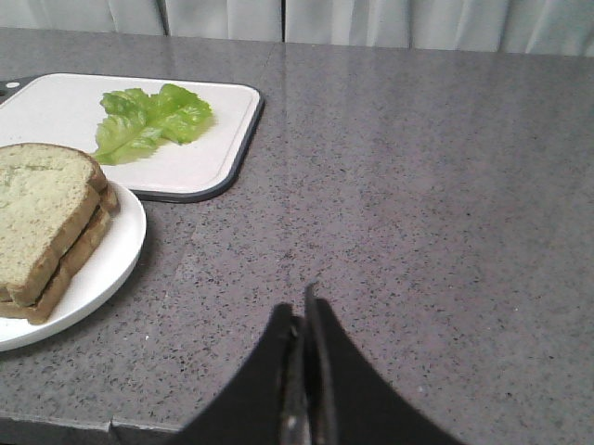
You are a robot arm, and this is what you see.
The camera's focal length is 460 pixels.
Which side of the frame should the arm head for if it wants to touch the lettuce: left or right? left
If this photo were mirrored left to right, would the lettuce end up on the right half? yes
